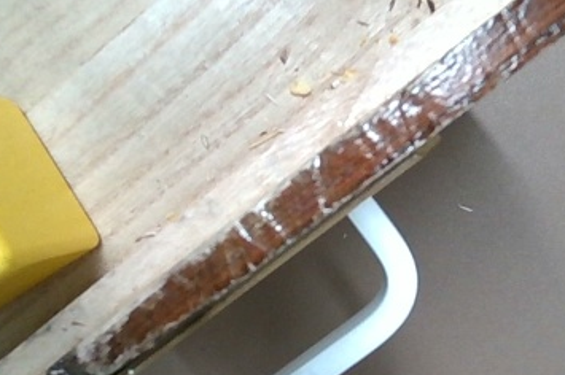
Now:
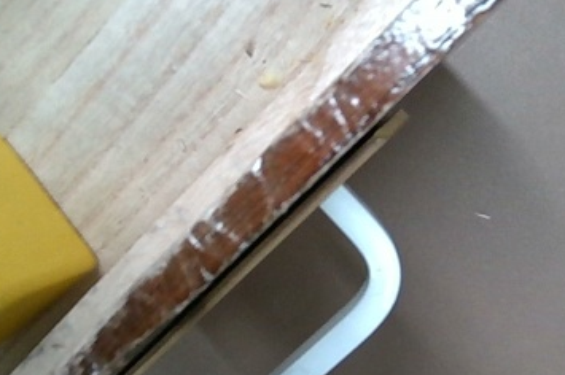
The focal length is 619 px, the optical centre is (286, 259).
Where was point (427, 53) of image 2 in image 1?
moved
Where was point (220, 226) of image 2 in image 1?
moved
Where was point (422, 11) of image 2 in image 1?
moved
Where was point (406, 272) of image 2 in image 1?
hidden
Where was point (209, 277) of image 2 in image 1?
moved
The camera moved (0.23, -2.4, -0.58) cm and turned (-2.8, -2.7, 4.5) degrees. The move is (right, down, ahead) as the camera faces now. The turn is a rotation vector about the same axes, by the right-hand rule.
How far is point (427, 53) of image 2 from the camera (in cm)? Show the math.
In image 1: it moved, so can't triangulate
Estimated depth ≈ 10.5 cm
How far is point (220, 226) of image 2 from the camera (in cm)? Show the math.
In image 1: it moved, so can't triangulate
Estimated depth ≈ 11.8 cm
